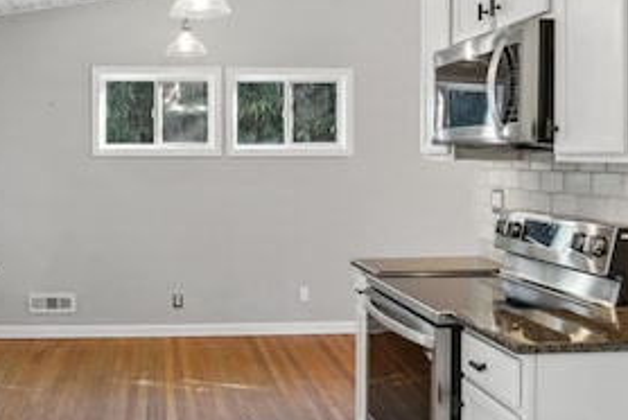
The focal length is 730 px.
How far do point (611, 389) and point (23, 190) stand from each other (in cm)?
439

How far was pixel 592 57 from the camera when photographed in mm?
2229

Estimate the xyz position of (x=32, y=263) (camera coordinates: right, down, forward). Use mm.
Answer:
(-2144, 407, 5352)

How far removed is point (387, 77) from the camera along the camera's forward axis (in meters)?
5.84

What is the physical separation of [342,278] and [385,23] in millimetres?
2034

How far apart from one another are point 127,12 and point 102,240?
69.7 inches

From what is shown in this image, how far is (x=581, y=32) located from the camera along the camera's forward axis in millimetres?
2265

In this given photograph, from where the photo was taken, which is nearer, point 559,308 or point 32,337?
point 559,308

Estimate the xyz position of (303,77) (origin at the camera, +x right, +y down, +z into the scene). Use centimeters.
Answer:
(-9, -105, 572)

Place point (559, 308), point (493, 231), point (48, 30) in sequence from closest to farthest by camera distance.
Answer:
1. point (559, 308)
2. point (493, 231)
3. point (48, 30)

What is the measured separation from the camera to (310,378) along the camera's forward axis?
4.72 m

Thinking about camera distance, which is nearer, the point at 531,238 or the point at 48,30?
the point at 531,238

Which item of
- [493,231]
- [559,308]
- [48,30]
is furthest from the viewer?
[48,30]

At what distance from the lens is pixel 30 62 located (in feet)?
17.2

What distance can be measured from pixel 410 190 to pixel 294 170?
936 mm

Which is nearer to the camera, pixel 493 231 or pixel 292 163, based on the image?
pixel 493 231

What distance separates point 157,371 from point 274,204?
1634mm

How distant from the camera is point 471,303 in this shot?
8.50 ft

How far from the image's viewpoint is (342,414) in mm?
4119

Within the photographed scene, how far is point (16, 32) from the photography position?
17.0 ft

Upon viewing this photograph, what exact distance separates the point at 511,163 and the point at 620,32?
48.7 inches

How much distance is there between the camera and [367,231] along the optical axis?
5.88 m

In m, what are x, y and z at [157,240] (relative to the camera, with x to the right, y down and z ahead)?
(-1.22, 0.23, 5.53)
